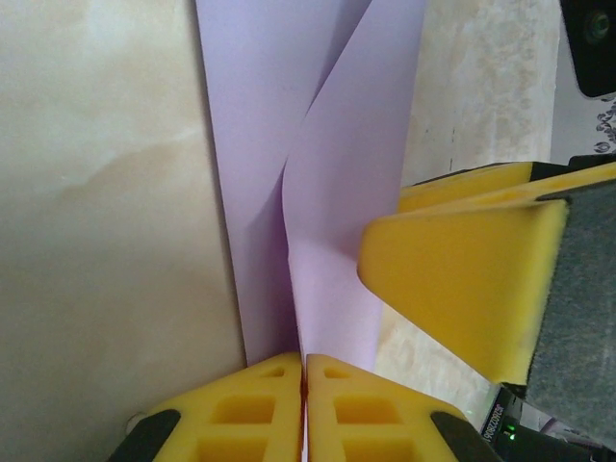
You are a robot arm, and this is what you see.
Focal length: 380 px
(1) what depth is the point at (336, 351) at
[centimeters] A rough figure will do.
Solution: about 11 centimeters
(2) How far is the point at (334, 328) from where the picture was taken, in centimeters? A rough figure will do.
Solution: about 11 centimeters
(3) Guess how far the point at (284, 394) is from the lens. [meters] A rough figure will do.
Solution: about 0.07 meters
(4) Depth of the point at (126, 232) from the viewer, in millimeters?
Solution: about 64 millimeters
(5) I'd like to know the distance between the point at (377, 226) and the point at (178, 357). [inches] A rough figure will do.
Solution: about 2 inches
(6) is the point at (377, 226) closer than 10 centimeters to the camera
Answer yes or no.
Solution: yes
